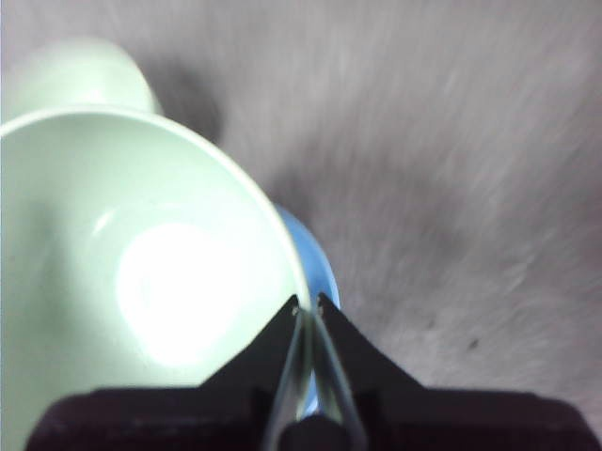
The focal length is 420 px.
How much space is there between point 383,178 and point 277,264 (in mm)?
141

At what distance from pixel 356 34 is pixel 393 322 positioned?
205 millimetres

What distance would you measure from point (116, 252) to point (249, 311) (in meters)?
0.062

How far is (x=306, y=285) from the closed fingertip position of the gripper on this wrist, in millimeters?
17

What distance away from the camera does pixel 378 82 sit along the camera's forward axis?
293mm

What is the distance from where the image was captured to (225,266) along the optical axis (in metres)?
0.173

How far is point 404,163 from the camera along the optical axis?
0.272 m

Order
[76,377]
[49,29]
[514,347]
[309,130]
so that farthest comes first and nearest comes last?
[49,29] > [309,130] > [514,347] > [76,377]

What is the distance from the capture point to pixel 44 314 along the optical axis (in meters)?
0.166

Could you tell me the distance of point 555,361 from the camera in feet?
0.729

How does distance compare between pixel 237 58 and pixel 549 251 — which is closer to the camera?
pixel 549 251

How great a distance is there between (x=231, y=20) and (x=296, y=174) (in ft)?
0.489

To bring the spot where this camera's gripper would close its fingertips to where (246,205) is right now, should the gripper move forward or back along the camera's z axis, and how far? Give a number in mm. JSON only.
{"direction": "forward", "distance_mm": 22}

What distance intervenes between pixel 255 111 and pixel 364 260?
137 mm

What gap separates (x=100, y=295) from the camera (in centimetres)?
17.7

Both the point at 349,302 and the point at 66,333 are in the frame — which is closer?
the point at 66,333

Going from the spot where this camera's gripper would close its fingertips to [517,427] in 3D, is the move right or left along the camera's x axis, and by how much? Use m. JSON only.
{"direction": "right", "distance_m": 0.026}

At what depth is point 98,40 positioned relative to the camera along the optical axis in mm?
370

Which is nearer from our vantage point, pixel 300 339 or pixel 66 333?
pixel 300 339

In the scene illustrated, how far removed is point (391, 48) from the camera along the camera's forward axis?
0.976 feet

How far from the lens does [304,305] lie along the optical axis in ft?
0.386

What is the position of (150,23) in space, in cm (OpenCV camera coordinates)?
(-13.3, -17.0, 36.1)

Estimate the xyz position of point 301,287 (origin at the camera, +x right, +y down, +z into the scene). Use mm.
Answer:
(-2, 18, 118)

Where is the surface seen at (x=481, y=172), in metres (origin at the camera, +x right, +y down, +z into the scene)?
(0.104, -0.031, 0.258)

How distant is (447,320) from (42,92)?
315 mm

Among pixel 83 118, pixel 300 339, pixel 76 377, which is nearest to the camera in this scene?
pixel 300 339

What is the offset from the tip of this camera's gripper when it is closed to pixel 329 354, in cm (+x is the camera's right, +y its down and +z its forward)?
(0.5, 0.3, -4.0)
